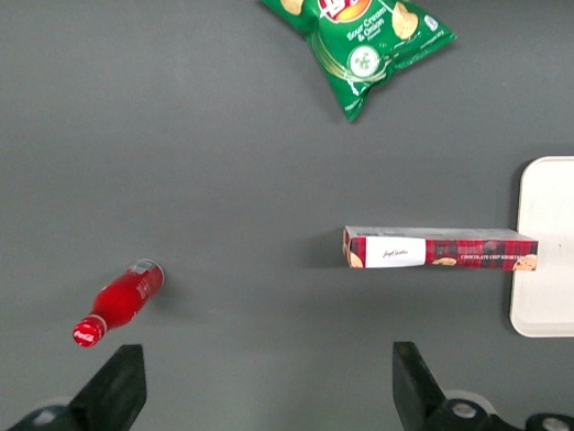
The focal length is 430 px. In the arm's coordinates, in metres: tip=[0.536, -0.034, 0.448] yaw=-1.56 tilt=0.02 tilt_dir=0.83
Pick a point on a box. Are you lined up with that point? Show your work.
Box: at (439, 249)
Going straight down, the gripper lands at: (291, 197)
Offset right in the picture ≈ 0.182 m
Offset up in the picture ≈ -0.054 m
Picture right, in the arm's axes = (cos(yaw), sin(yaw)) = (cos(-1.56), sin(-1.56)) = (0.011, -1.000)
Picture up, in the arm's axes = (-sin(yaw), cos(yaw)) = (1.000, 0.011)
Move = offset right × picture right + offset up × picture up = 0.182 × (0.011, -1.000) + (-0.054) × (1.000, 0.011) = (-0.052, -0.183) m
Target = tip + move = (0.536, -0.034) + (-0.052, -0.183) = (0.484, -0.217) m
Distance to move = √((-0.052)² + (-0.183)²) = 0.190 m
Lined up (within 0.02 m)? 0.190 ≥ 0.02, so no
